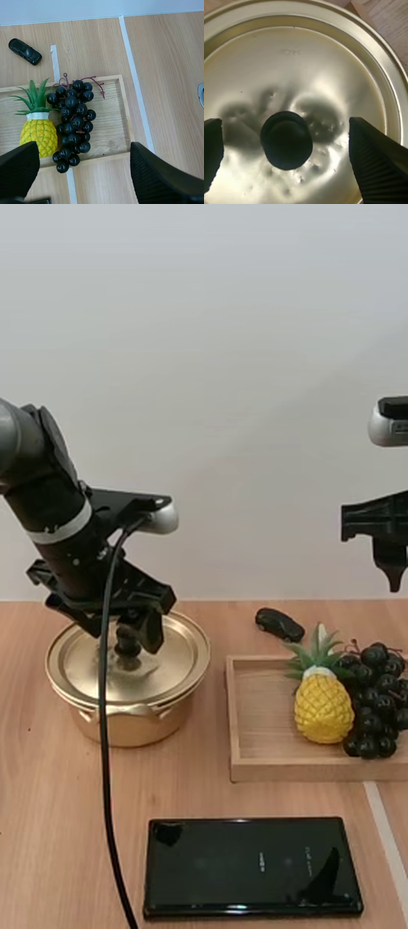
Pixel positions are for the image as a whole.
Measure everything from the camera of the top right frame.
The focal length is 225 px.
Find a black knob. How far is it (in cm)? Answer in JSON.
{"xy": [286, 139], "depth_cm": 10.9}
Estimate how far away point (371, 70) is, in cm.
14.8
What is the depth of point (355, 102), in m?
0.144
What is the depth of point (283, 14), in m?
0.140
